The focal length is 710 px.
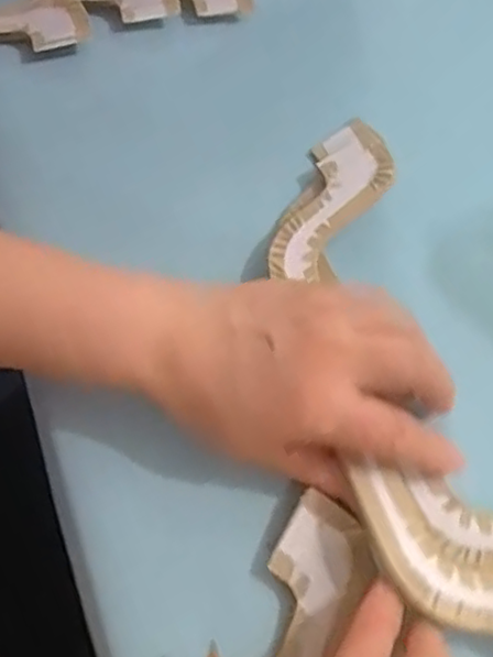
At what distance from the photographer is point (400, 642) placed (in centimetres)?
27.6

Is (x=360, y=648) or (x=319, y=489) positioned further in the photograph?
(x=319, y=489)

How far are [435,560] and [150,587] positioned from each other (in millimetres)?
121

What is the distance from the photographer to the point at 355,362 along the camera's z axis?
29.3cm

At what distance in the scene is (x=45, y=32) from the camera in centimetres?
43.4

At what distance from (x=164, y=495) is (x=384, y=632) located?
4.45 inches

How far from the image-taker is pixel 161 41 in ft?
1.475

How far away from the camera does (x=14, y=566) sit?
490mm

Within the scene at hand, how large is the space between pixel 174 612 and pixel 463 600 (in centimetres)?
11.8

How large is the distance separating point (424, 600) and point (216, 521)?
9.5 centimetres

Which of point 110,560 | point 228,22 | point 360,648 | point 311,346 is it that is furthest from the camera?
point 228,22

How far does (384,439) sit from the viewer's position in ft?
0.941

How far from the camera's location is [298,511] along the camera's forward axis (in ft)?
1.025

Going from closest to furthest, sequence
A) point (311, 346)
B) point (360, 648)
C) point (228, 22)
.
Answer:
point (360, 648)
point (311, 346)
point (228, 22)

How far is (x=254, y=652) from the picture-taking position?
30.3cm

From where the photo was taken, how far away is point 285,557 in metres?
0.308

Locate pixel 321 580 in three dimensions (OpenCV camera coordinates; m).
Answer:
(0.032, 0.103, 0.305)

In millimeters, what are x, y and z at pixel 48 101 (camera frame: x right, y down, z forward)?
(-127, -146, 454)

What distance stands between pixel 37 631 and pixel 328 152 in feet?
1.126

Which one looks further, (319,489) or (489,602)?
(319,489)

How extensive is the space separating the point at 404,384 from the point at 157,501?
4.85 inches

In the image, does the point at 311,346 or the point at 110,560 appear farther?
the point at 110,560

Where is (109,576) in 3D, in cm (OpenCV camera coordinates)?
(-5.9, 10.6, 32.6)
